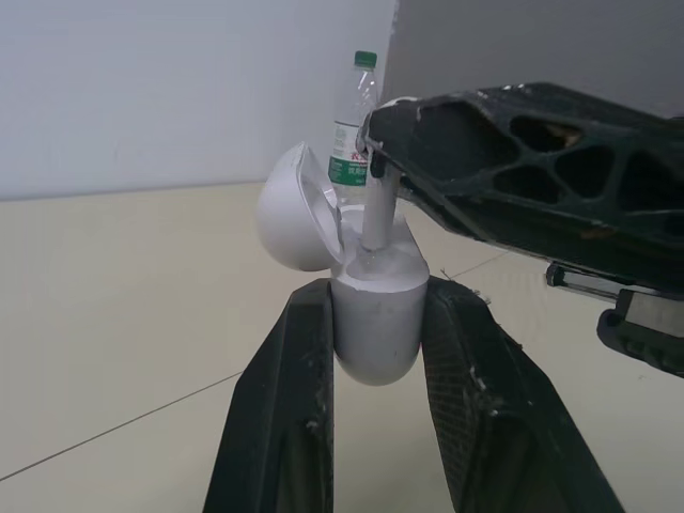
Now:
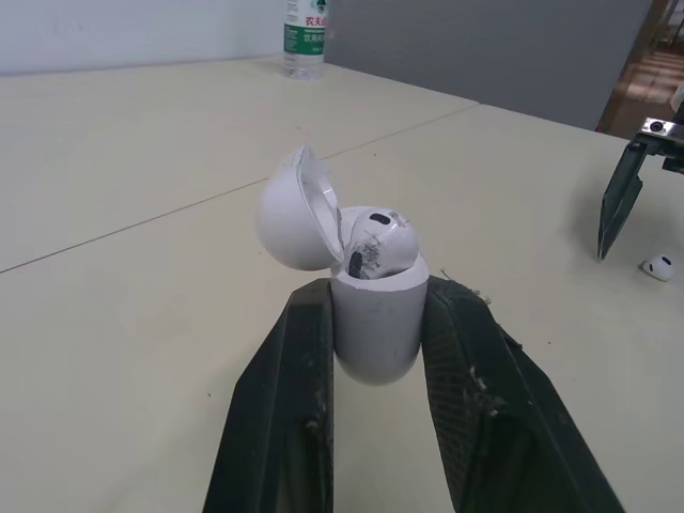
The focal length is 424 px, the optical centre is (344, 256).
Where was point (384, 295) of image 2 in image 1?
moved
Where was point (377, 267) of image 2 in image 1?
moved
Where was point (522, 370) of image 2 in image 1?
on the gripper
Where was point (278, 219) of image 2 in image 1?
moved
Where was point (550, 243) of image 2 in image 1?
[623, 413]
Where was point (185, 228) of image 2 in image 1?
[219, 378]
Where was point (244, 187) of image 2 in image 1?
hidden
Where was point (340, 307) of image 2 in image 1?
on the gripper
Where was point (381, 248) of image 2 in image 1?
moved
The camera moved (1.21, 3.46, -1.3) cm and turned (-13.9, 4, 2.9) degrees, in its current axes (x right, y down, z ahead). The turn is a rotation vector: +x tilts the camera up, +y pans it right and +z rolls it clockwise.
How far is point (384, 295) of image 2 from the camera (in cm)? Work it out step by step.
Same point in image 1: it moved, so can't triangulate
Depth ≈ 7.8 cm
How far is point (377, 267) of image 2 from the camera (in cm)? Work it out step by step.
Same point in image 1: it moved, so can't triangulate
Depth ≈ 8.1 cm
